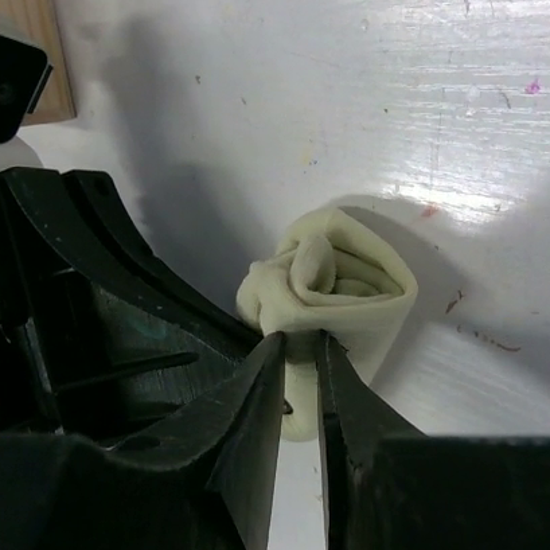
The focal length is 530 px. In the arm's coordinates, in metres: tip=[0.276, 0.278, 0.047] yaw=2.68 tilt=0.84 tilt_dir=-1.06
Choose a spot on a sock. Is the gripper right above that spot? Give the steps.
Sock: at (342, 279)
Where the gripper would land: (307, 343)
Error right in the picture ≈ -0.004 m
Error up in the picture ≈ 0.013 m
Picture right, in the arm's axes = (cos(yaw), sin(yaw)) = (cos(2.68), sin(2.68)) = (-0.895, 0.445)
Picture up, in the arm's axes = (-sin(yaw), cos(yaw)) = (-0.445, -0.895)
Move = error right × picture right + error up × picture up = -0.004 × (-0.895, 0.445) + 0.013 × (-0.445, -0.895) = (-0.002, -0.013) m
New position = tip + move = (0.276, 0.278) + (-0.002, -0.013) = (0.274, 0.265) m
Length of the move = √((-0.002)² + (-0.013)²) = 0.013 m
Lined up (within 0.02 m)? 0.013 < 0.02, so yes
